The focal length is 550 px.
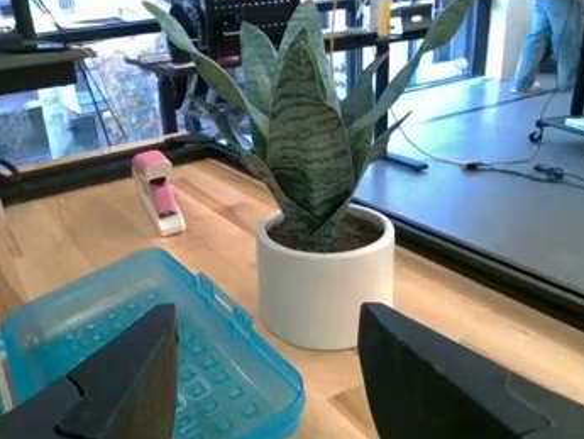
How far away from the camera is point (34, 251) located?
0.552 meters

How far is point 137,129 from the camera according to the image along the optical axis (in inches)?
134.34

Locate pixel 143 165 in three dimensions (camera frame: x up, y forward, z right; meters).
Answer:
(0.060, 0.597, -0.166)

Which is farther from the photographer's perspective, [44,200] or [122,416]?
[44,200]

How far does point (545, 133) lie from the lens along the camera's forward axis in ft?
12.413

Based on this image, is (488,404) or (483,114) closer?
(488,404)

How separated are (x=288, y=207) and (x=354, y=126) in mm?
68

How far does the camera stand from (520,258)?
7.413 feet

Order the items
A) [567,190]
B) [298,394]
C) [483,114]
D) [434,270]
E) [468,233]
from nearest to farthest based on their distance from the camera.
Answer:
1. [298,394]
2. [434,270]
3. [468,233]
4. [567,190]
5. [483,114]

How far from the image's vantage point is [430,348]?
0.283 ft

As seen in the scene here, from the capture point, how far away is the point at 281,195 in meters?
0.367

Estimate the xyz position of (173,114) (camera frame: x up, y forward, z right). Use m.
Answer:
(0.545, 2.812, -0.619)

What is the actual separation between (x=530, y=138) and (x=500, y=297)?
3.501 meters

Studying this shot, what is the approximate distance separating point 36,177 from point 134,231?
24.1cm

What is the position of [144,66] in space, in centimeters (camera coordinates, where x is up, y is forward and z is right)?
(73.6, 259.8, -71.3)

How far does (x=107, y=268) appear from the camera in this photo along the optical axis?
43.0 centimetres

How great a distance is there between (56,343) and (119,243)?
0.616 feet

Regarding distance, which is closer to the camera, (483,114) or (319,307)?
(319,307)

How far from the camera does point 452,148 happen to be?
3522 mm

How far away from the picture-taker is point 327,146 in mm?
335

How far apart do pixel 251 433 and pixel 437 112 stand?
4315 mm

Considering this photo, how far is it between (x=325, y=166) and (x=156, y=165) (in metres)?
0.296

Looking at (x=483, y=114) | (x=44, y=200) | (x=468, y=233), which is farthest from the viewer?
(x=483, y=114)
